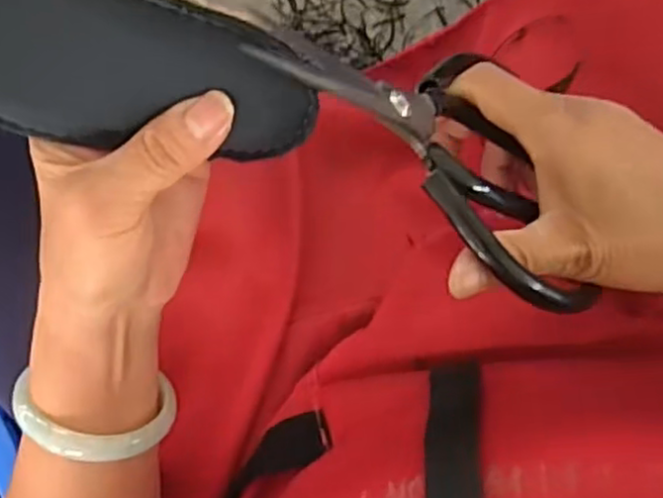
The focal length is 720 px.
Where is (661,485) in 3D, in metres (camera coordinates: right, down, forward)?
(0.129, 0.092, 0.278)

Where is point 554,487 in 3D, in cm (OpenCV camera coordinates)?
(9.1, 9.7, 29.2)

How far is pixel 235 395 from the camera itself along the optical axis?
392 mm

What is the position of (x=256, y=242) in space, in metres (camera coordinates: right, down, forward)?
(-0.045, -0.004, 0.437)

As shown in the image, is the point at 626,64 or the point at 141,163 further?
the point at 626,64

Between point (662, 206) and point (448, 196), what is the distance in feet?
0.262

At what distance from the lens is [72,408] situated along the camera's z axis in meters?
0.309

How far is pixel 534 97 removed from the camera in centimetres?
28.6

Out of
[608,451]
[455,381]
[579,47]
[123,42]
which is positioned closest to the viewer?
[123,42]

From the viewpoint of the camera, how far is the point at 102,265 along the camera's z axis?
0.881 ft

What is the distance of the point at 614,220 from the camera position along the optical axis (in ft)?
0.892

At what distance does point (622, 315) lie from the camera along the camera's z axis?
0.373 metres

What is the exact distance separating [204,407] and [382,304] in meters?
0.117

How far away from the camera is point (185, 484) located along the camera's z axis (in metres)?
0.379

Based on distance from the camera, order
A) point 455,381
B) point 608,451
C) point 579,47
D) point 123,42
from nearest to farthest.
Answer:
point 123,42
point 608,451
point 455,381
point 579,47

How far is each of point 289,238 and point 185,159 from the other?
191 millimetres

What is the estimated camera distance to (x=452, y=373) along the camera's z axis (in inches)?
13.55

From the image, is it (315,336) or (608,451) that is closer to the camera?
(608,451)

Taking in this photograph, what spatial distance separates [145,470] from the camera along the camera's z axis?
35.6 centimetres

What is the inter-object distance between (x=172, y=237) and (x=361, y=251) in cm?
16.8

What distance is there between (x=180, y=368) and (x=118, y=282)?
120 mm

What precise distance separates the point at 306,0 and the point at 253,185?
16.35 inches
